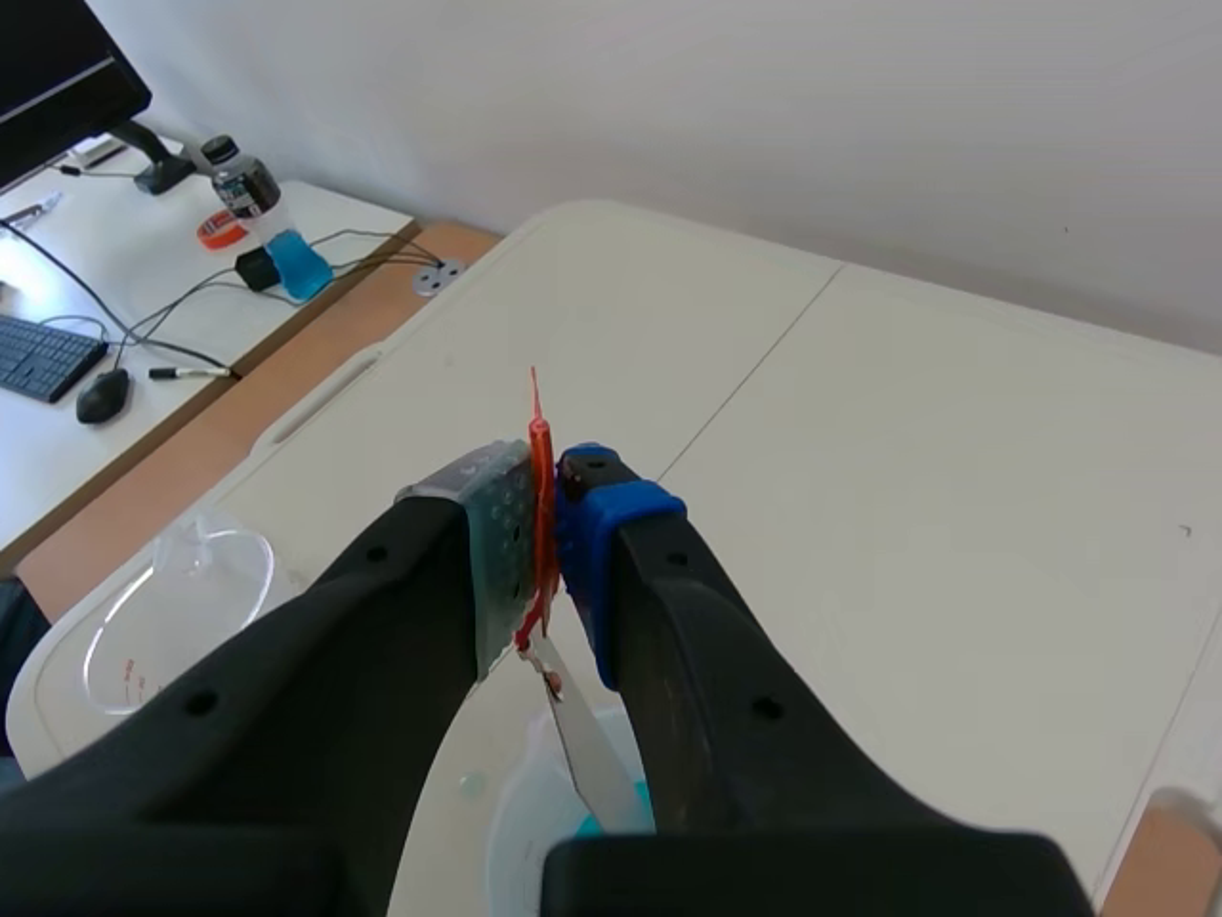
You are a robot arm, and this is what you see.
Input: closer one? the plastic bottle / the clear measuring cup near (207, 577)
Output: That would be the clear measuring cup.
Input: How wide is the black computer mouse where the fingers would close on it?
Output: Maybe 2.5 inches.
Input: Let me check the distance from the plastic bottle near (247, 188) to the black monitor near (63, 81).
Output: About 20.6 inches, straight-line.
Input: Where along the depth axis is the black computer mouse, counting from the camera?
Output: 38.9 inches, roughly.
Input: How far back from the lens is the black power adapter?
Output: It's about 41.9 inches away.
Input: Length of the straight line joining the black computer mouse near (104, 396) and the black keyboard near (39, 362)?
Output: 8.7 inches
